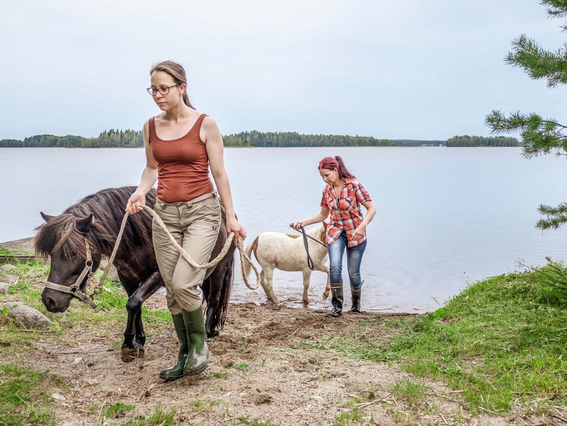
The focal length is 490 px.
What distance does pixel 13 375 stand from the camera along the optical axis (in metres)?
3.89

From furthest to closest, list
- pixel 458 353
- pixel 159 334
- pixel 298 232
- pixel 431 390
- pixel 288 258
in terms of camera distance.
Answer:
1. pixel 298 232
2. pixel 288 258
3. pixel 159 334
4. pixel 458 353
5. pixel 431 390

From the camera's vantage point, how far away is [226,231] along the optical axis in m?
5.10

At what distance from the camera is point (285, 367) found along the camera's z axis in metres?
4.44

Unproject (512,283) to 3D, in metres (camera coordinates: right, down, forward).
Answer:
(2.97, 0.92, 6.41)

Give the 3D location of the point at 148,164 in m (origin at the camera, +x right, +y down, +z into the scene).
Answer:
(-1.17, -0.42, 4.29)

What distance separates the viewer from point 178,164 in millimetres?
3862

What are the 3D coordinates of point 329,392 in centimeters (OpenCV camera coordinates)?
(35, 136, 375)

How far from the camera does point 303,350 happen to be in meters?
5.10

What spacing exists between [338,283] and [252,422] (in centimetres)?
413

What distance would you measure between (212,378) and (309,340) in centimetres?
171

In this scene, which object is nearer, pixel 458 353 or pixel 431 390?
pixel 431 390

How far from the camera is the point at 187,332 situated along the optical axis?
404cm

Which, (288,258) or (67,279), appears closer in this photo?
(67,279)

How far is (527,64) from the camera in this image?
7.30 metres

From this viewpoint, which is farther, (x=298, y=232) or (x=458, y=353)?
(x=298, y=232)

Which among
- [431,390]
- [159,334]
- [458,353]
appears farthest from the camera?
[159,334]

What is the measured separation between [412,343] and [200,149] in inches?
118

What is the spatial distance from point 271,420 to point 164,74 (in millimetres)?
2582

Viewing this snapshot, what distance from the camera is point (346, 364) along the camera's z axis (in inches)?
178

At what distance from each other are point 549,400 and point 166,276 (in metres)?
2.94

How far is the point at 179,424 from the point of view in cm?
323

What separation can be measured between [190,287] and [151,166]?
1.14m
